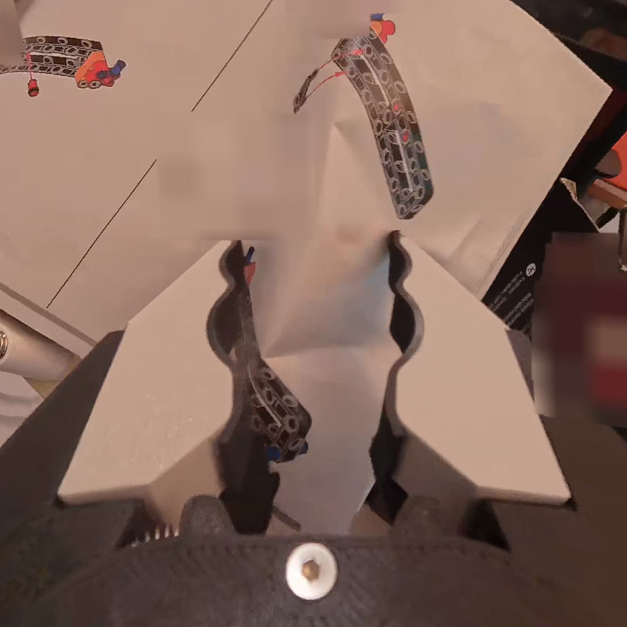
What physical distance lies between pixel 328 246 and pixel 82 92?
0.113m

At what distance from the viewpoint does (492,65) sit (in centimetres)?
14.1

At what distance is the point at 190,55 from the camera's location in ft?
0.498

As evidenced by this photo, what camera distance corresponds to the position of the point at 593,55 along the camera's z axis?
2.271ft

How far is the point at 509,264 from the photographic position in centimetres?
22.3

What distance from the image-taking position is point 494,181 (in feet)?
0.462

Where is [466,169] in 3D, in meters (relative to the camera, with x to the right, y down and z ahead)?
(0.053, -0.050, 0.140)

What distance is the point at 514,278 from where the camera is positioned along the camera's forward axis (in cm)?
22.6

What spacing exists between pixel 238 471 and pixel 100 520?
2.4 cm

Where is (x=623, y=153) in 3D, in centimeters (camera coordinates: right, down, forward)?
(89.8, -47.1, 117.8)

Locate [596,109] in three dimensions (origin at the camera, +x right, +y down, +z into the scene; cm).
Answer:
(10.0, -7.3, 14.2)

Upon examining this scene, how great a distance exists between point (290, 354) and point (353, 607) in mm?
98

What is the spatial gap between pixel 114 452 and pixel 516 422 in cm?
6.6

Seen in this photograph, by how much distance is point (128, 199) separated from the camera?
0.151 m

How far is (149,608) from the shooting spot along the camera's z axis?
0.049 metres

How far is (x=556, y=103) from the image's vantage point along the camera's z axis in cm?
14.2
